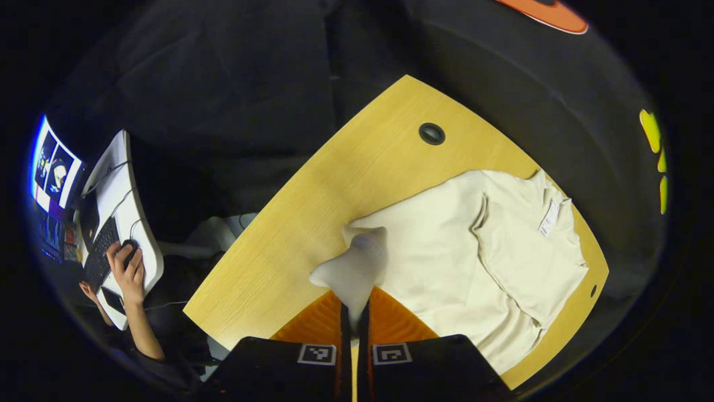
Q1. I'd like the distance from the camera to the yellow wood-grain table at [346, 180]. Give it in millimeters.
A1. 340 mm

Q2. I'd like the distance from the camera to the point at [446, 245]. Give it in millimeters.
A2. 302 mm

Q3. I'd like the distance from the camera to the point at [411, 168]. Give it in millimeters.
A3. 353 mm

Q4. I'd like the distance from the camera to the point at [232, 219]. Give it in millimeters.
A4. 1052 mm

